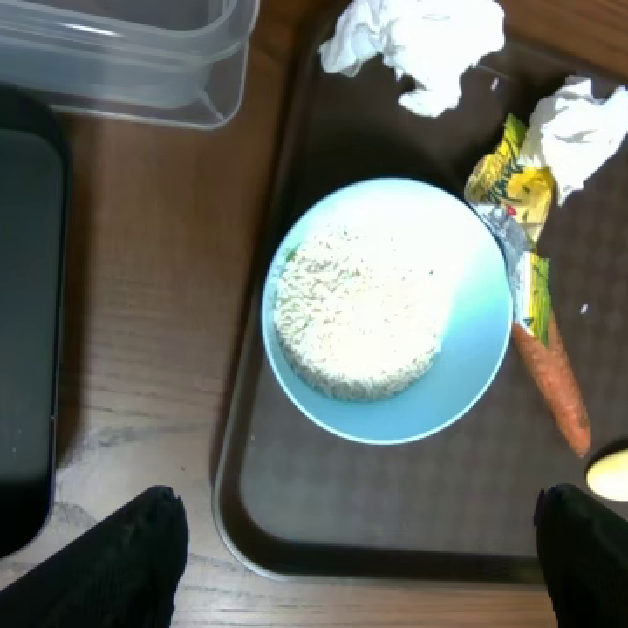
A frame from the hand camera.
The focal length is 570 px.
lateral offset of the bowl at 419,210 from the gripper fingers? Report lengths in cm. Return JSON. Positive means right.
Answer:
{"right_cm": 3.0}
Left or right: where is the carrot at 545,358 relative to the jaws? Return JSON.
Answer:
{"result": "right"}
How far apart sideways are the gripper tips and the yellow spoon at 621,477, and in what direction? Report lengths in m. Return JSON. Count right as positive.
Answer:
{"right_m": 0.165}
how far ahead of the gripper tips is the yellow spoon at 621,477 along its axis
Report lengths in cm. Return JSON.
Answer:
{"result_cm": 20.0}
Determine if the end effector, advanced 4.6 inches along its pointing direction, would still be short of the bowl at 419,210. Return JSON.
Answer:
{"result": true}
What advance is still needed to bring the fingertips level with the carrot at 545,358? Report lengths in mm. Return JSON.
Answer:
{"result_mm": 197}
